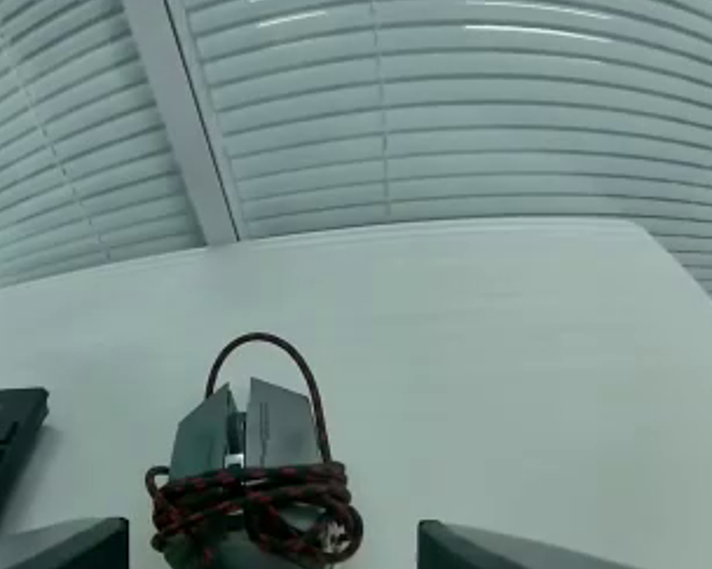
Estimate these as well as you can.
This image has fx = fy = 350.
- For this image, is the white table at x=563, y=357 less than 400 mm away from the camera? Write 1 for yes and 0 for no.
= 1
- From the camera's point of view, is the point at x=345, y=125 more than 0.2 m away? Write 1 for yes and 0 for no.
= 1
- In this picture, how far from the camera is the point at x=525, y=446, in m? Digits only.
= 0.193
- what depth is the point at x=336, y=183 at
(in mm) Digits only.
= 372
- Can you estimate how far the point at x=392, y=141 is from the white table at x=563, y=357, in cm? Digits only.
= 24.3
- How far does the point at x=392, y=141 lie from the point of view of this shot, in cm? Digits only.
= 35.3
